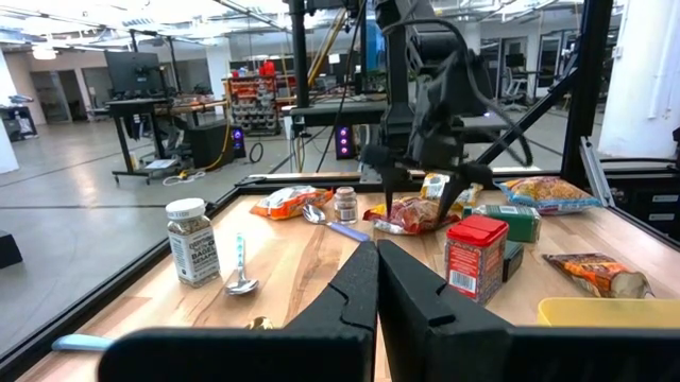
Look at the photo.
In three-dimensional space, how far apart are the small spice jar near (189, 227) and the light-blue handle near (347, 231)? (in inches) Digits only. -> 9.6
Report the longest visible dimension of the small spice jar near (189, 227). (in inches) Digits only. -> 4.5
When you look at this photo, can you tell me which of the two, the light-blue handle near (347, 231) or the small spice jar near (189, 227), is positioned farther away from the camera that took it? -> light-blue handle
